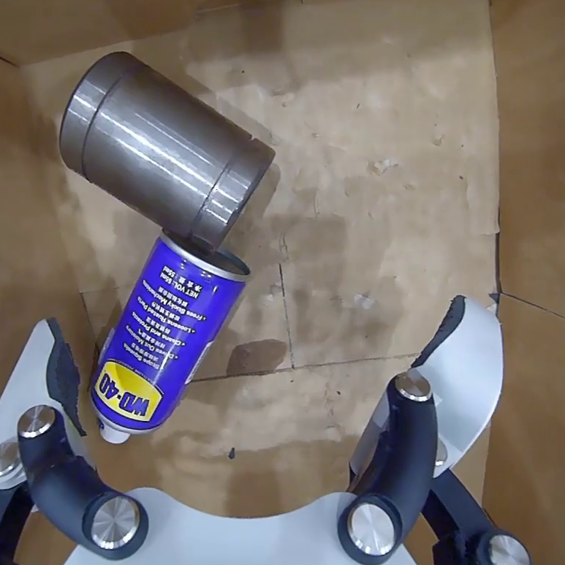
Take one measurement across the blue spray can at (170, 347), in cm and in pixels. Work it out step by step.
Physical size ≈ 3.9 cm
Endpoints: (118, 321), (200, 362)
Size in the image = √((200 - 118)² + (362 - 321)²) = 92 px
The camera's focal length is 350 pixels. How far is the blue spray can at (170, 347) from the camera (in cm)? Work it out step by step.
Depth = focal length × physical size / size in the image = 350 × 3.9 / 92 = 14.8 cm
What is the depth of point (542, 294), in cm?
14.6
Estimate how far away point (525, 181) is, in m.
0.146
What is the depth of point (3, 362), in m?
0.134
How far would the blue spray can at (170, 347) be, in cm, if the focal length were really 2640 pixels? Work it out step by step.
Depth = focal length × physical size / size in the image = 2640 × 3.9 / 92 = 111.9 cm
